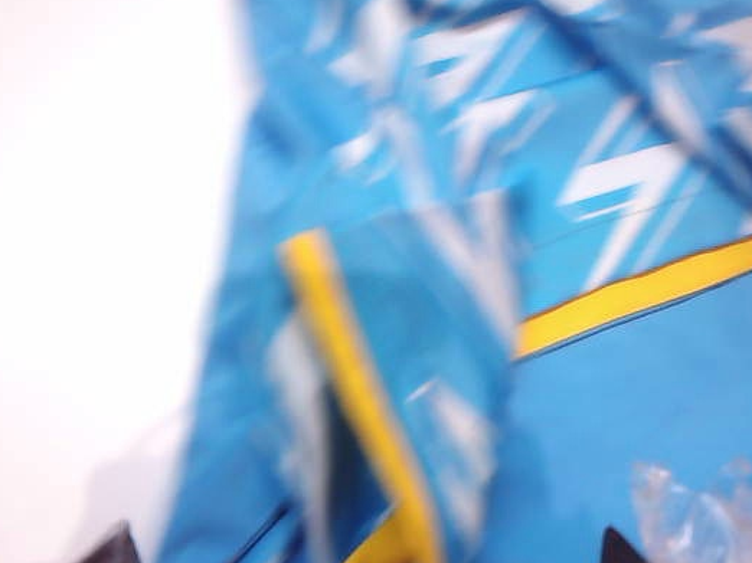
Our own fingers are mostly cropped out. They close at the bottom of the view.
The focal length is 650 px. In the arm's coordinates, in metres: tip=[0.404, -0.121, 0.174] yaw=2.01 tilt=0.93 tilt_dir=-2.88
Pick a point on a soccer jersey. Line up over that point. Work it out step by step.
Soccer jersey: at (648, 375)
Going straight down, the gripper lands at: (301, 560)
Offset right in the picture ≈ 0.142 m
Offset up in the picture ≈ 0.079 m
Picture right, in the arm's axes = (cos(yaw), sin(yaw)) = (cos(2.01), sin(2.01)) = (-0.425, 0.905)
Picture up, in the arm's axes = (-sin(yaw), cos(yaw)) = (-0.905, -0.425)
Move = offset right × picture right + offset up × picture up = 0.142 × (-0.425, 0.905) + 0.079 × (-0.905, -0.425) = (-0.132, 0.095) m
New position = tip + move = (0.404, -0.121) + (-0.132, 0.095) = (0.272, -0.026) m
Distance to move = √((-0.132)² + 0.095²) = 0.163 m
Lined up already (within 0.02 m)? 0.163 ≥ 0.02, so no
